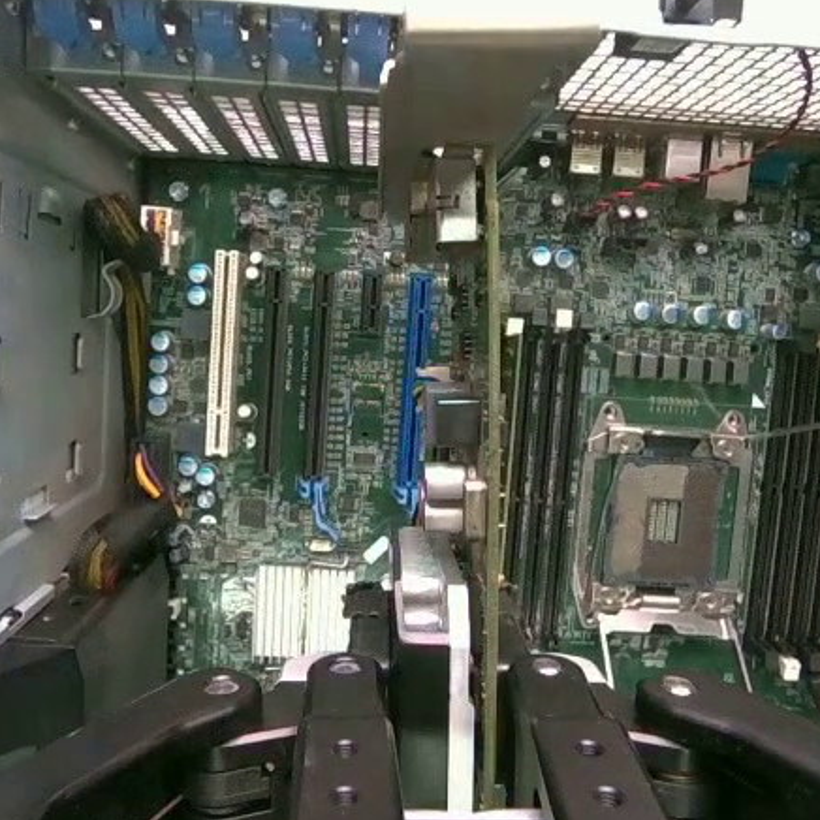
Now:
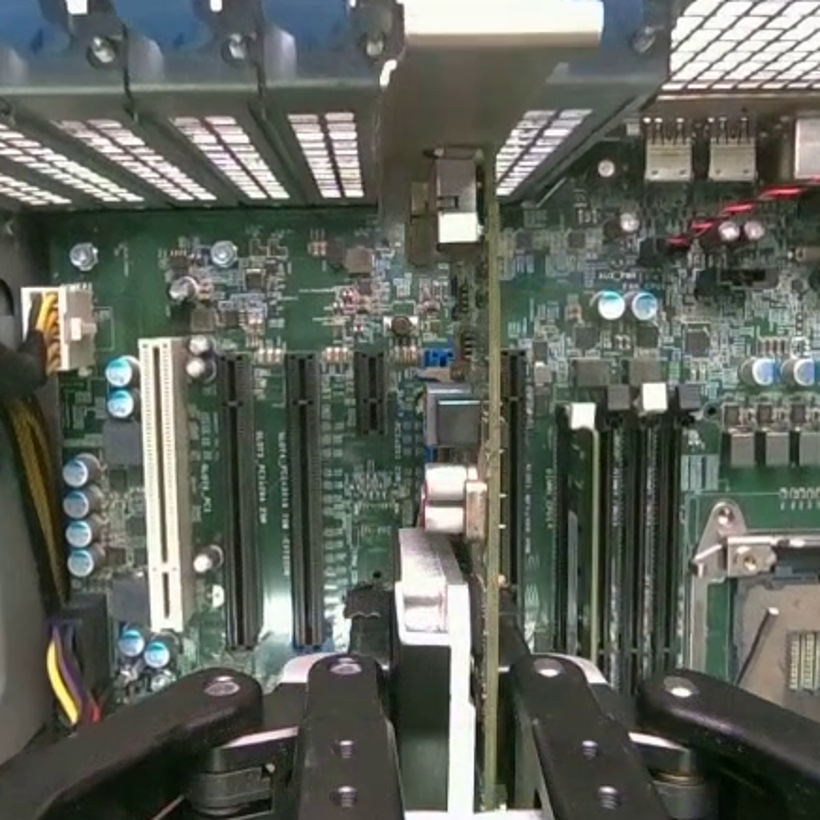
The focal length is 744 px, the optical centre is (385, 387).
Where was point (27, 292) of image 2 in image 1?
[145, 209]
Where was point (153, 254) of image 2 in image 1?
[227, 194]
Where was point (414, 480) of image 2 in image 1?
[397, 369]
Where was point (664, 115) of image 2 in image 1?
[585, 129]
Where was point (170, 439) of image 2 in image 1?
[231, 321]
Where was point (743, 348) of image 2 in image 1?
[631, 296]
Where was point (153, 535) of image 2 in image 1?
[212, 388]
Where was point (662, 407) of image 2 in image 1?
[569, 326]
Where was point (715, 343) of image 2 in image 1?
[612, 290]
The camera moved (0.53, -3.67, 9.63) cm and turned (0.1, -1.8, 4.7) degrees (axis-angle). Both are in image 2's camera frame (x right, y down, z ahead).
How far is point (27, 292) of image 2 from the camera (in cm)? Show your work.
Match in image 1: (145, 209)
Lens distortion: small
Without the rotation = (145, 209) rotated by (-0.1, 1.8, -4.7) degrees = (157, 231)
Parallax in x = 157 − 27 = 130 px
Pixels from centre = 157 − 385 = -228 px
Depth = (focal length × move right − pixels from centre × move ahead) ÷ parallax = (744 × 0.53 − (-228) × 9.63) ÷ 130 = (394.32 − (-2195.64)) ÷ 130 = 2589.96 ÷ 130 = 19.9 cm
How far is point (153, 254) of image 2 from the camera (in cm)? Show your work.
Match in image 1: (227, 194)
Lens distortion: small
Without the rotation = (227, 194) rotated by (-0.1, 1.8, -4.7) degrees = (236, 209)
Parallax in x = 236 − 153 = 83 px
Pixels from centre = 236 − 385 = -149 px
Depth = (focal length × move right − pixels from centre × move ahead) ÷ parallax = (744 × 0.53 − (-149) × 9.63) ÷ 83 = (394.32 − (-1434.87)) ÷ 83 = 1829.19 ÷ 83 = 22.0 cm
